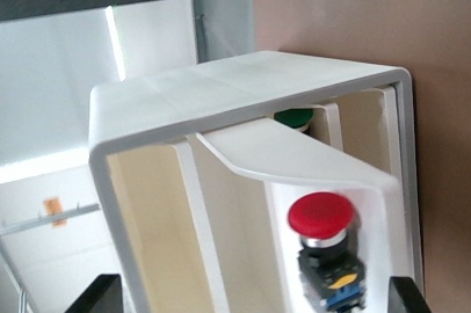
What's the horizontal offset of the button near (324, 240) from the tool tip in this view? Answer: Just about 3.4 cm right.
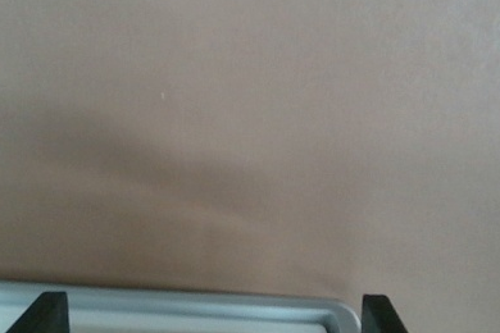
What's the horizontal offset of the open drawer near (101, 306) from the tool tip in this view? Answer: Just about 6.9 cm left.
